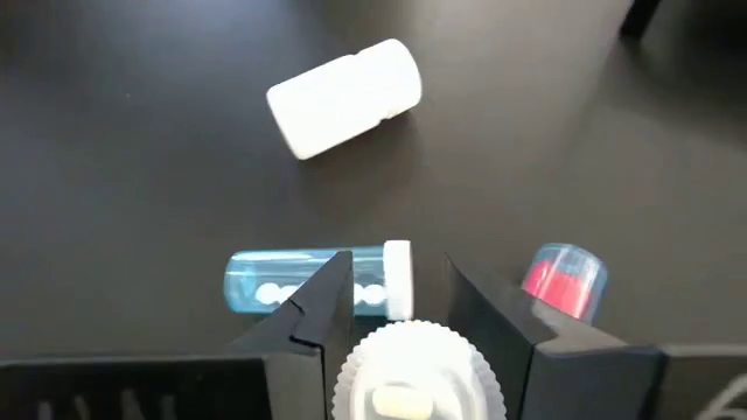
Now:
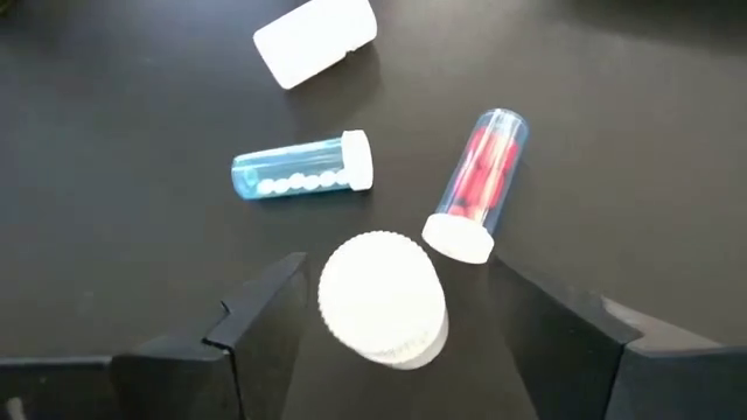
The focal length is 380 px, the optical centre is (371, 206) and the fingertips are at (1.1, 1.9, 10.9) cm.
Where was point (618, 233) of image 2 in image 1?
out of view
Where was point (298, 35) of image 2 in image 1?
[324, 98]
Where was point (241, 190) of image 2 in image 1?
[232, 299]
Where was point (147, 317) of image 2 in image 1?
out of view
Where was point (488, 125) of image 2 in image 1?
[554, 263]
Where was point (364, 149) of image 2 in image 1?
[405, 263]
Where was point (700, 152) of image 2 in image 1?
out of view
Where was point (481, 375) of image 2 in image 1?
out of view
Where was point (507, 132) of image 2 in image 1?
[580, 276]
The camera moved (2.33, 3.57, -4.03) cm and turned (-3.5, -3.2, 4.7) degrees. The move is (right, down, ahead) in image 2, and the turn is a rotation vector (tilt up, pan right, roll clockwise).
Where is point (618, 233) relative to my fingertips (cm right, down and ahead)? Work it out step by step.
Match in image 1: out of view, so can't triangulate
Depth ≈ 15.0 cm
Right of the camera ≈ 9.9 cm
Down from the camera ≈ 1.1 cm
From the fingertips = (right, down, depth) − fingertips = (9.9, 1.1, 15.0) − (1.1, 1.9, 10.9) = (8.8, -0.8, 4.1) cm
Between the fingers? no
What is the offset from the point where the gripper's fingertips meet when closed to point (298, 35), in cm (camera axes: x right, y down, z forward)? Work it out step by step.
Match in image 1: (324, 98)
Lens distortion: small
With the camera's turn undone = (324, 98) rotated by (3.5, 3.2, -4.7) degrees = (335, 77)
Parallax in y = 77 − 35 = 42 px
Pixels from centre = 77 − 206 = -129 px
Depth = (focal length × move down − pixels from centre × move ahead) ÷ parallax = (380 × 3.57 − (-129) × (-4.03)) ÷ 42 = (1356.6 − 519.87) ÷ 42 = 836.73 ÷ 42 = 19.9 cm
Right of the camera = (x − centre x) × depth ÷ focal length = (298 − 371) × 19.9 ÷ 380 = -3.8 cm
Down from the camera = (y − centre y) × depth ÷ focal length = (35 − 206) × 19.9 ÷ 380 = -9.0 cm
From the fingertips = (right, down, depth) − fingertips = (-3.8, -9.0, 19.9) − (1.1, 1.9, 10.9) = (-4.9, -10.9, 9.0) cm
Between the fingers? no
